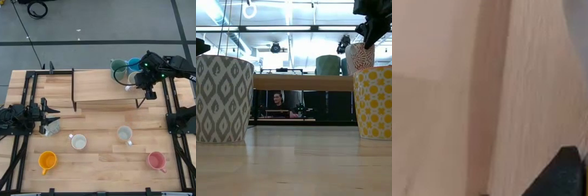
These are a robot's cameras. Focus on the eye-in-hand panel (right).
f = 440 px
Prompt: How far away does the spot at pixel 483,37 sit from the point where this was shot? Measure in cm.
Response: The spot at pixel 483,37 sits about 34.6cm away.

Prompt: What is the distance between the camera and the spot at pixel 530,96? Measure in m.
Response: Maybe 0.197m.

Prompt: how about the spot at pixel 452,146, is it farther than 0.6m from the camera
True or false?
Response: False

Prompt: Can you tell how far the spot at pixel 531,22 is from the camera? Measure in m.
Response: 0.198m, roughly.

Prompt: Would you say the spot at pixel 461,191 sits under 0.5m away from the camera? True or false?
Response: True

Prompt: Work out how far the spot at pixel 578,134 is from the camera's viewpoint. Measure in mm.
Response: About 197mm from the camera.

